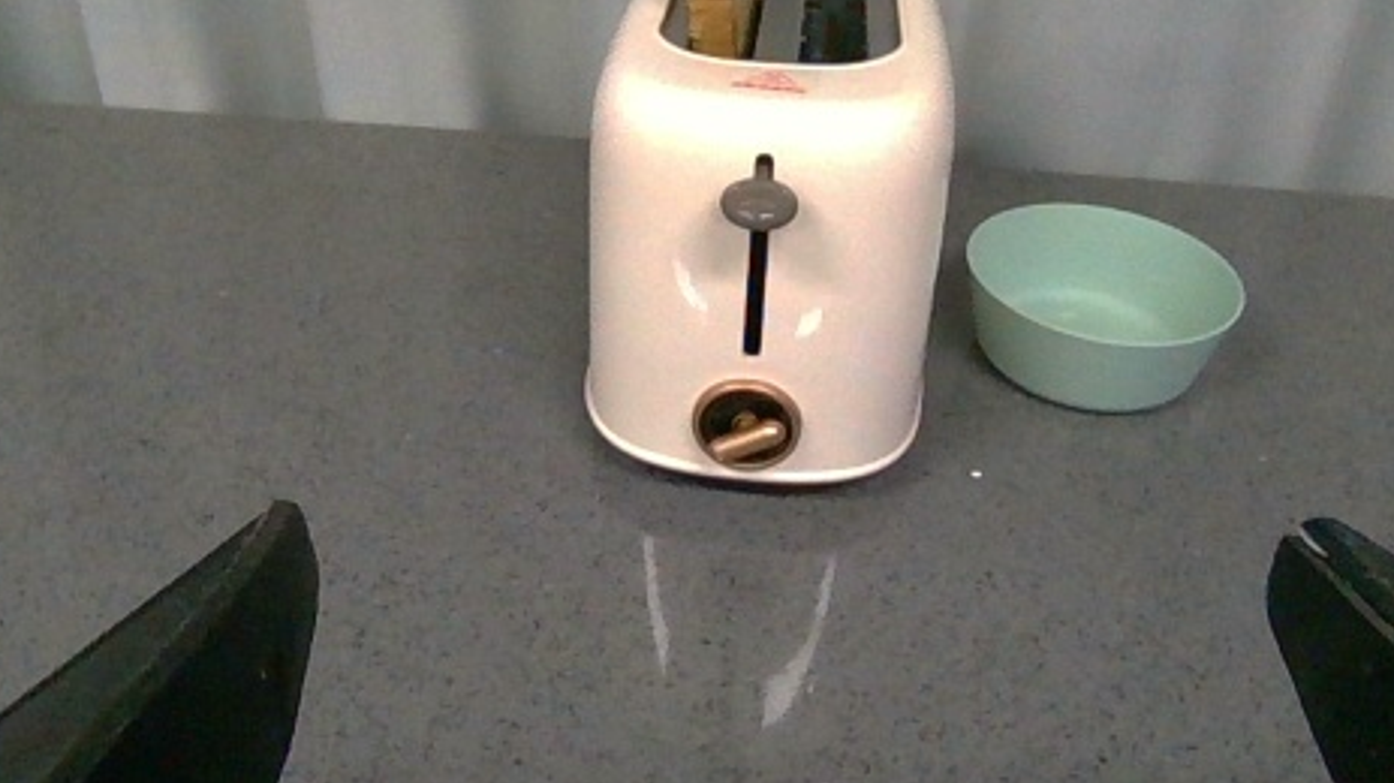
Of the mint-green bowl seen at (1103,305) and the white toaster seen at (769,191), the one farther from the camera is the mint-green bowl.
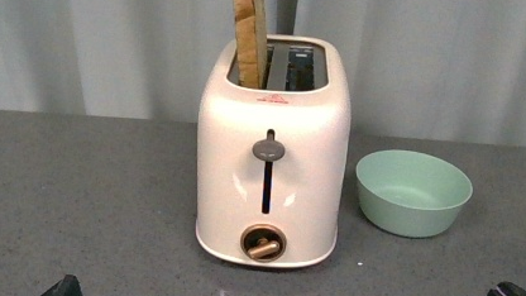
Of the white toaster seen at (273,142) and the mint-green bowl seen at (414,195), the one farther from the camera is the mint-green bowl.
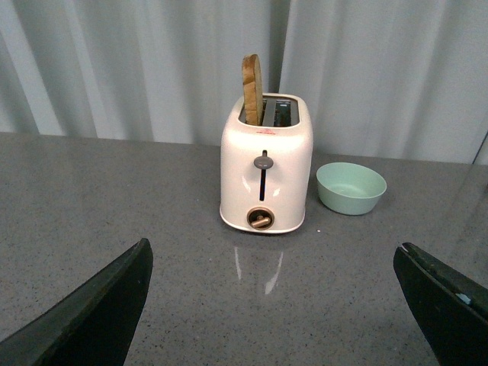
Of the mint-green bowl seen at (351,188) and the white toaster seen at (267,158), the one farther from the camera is the mint-green bowl.
